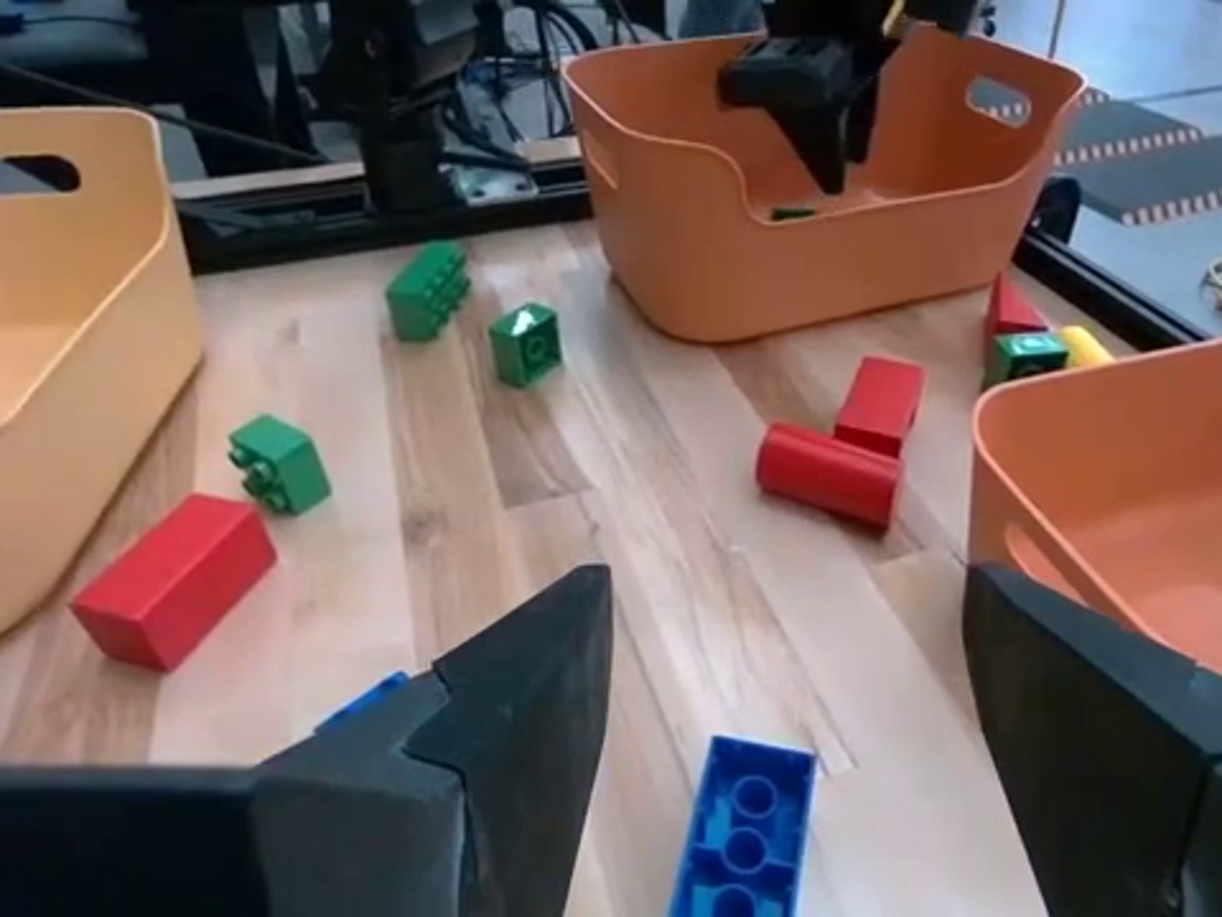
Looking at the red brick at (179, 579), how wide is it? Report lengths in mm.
42 mm
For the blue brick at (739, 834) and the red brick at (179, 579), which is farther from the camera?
the red brick
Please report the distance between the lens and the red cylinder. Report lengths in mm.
350 mm
